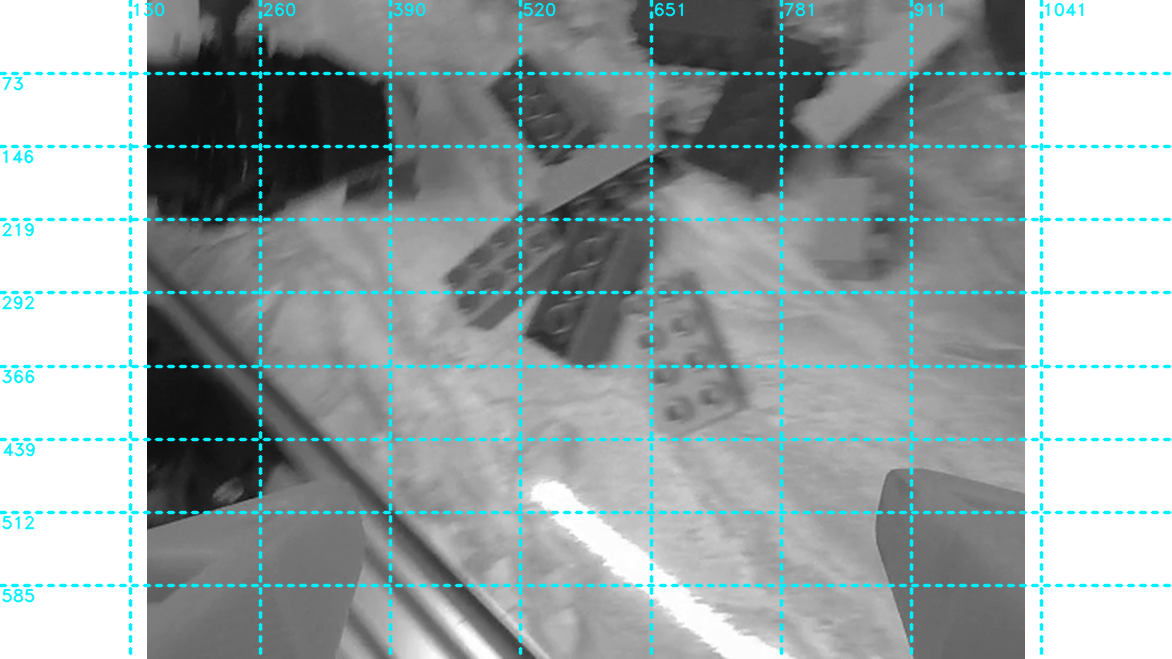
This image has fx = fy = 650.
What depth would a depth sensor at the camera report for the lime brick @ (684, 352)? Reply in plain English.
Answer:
The lime brick @ (684, 352) sits about 10.7 inches away.
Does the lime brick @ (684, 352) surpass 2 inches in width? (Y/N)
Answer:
N
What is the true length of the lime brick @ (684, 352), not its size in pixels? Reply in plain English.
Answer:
My estimate is 2.5 inches.
